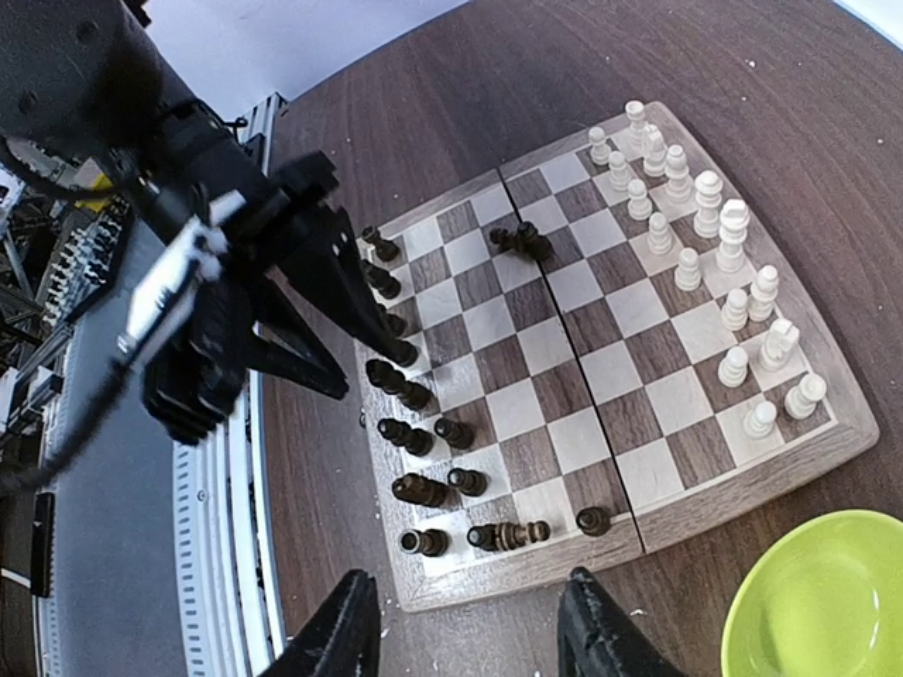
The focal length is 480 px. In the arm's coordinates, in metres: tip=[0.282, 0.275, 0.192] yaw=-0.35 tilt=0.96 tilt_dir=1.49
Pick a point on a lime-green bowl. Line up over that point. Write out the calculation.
Lime-green bowl: pixel (816, 610)
Going straight down, the gripper lands at: (584, 575)
Error right in the image ≈ 0.126 m
Error up in the image ≈ -0.041 m
Image right, in the arm's axes = (cos(yaw), sin(yaw)) = (cos(-0.35), sin(-0.35)) = (0.939, -0.343)
Image up, in the arm's axes = (-sin(yaw), cos(yaw)) = (0.343, 0.939)
Move = error right * image right + error up * image up = 0.126 * (0.939, -0.343) + (-0.041) * (0.343, 0.939) = (0.104, -0.082) m
New position = tip + move = (0.282, 0.275) + (0.104, -0.082) = (0.386, 0.193) m
Distance to move = sqrt(0.104^2 + (-0.082)^2) = 0.132 m
Lined up to begin with (within 0.02 m)? 0.132 >= 0.02, so no
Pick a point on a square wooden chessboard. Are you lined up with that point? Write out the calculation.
Square wooden chessboard: pixel (574, 360)
Going straight down, the gripper lands at: (584, 575)
Error right in the image ≈ 0.009 m (as if seen from straight overhead; perspective puts the point's pixel left of the landing spot)
Error up in the image ≈ 0.119 m
Image right, in the arm's axes = (cos(yaw), sin(yaw)) = (cos(-0.35), sin(-0.35)) = (0.939, -0.343)
Image up, in the arm's axes = (-sin(yaw), cos(yaw)) = (0.343, 0.939)
Move = error right * image right + error up * image up = 0.009 * (0.939, -0.343) + 0.119 * (0.343, 0.939) = (0.049, 0.109) m
New position = tip + move = (0.282, 0.275) + (0.049, 0.109) = (0.331, 0.384) m
Distance to move = sqrt(0.049^2 + 0.109^2) = 0.120 m
Lined up (within 0.02 m)? 0.120 >= 0.02, so no
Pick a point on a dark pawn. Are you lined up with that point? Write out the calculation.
Dark pawn: pixel (387, 250)
Going straight down, the gripper lands at: (584, 575)
Error right in the image ≈ -0.117 m
Error up in the image ≈ 0.232 m
Image right, in the arm's axes = (cos(yaw), sin(yaw)) = (cos(-0.35), sin(-0.35)) = (0.939, -0.343)
Image up, in the arm's axes = (-sin(yaw), cos(yaw)) = (0.343, 0.939)
Move = error right * image right + error up * image up = -0.117 * (0.939, -0.343) + 0.232 * (0.343, 0.939) = (-0.030, 0.258) m
New position = tip + move = (0.282, 0.275) + (-0.030, 0.258) = (0.252, 0.533) m
Distance to move = sqrt((-0.030)^2 + 0.258^2) = 0.260 m
Lined up (within 0.02 m)? 0.260 >= 0.02, so no
